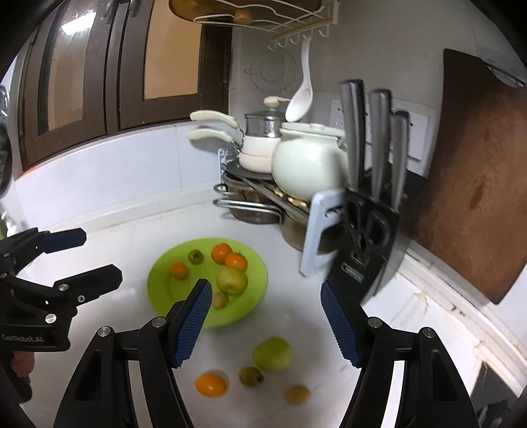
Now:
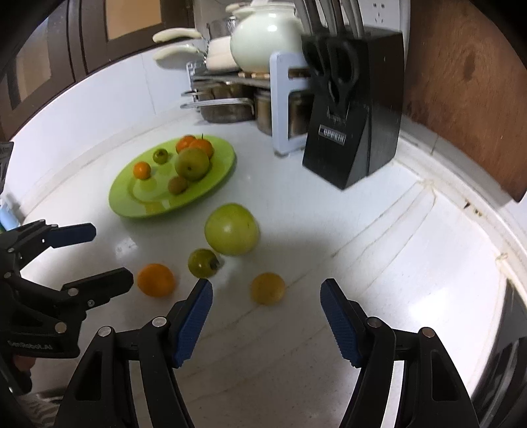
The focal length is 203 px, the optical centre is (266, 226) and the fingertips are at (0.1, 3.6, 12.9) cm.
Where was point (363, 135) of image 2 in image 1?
[377, 276]
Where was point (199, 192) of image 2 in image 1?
[240, 315]
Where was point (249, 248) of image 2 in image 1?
[285, 368]
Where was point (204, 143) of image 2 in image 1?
[241, 259]
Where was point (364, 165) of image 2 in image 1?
[372, 291]
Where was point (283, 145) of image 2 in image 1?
[309, 269]
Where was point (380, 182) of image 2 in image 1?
[383, 300]
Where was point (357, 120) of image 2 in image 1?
[375, 267]
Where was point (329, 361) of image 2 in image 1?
out of view
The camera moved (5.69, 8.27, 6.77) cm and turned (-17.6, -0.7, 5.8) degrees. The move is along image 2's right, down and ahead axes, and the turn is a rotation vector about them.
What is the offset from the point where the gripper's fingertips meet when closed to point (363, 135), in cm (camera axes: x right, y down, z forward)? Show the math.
Match in image 1: (377, 276)
Lens distortion: too large to triangulate
Depth by eye ≈ 19.9 cm
Right of the camera ≈ 11.1 cm
Down from the camera ≈ -10.5 cm
Offset = (right, down, depth) − fingertips = (11.1, -10.5, 19.9) − (0.1, 3.6, 12.9) = (11.0, -14.1, 7.0) cm
Between the fingers? no
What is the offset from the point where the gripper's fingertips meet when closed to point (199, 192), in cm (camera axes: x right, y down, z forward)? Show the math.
Match in image 1: (240, 315)
Lens distortion: too large to triangulate
Depth by eye ≈ 23.9 cm
Right of the camera ≈ -8.3 cm
Down from the camera ≈ -4.1 cm
Offset = (right, down, depth) − fingertips = (-8.3, -4.1, 23.9) − (0.1, 3.6, 12.9) = (-8.4, -7.7, 11.0) cm
Between the fingers? no
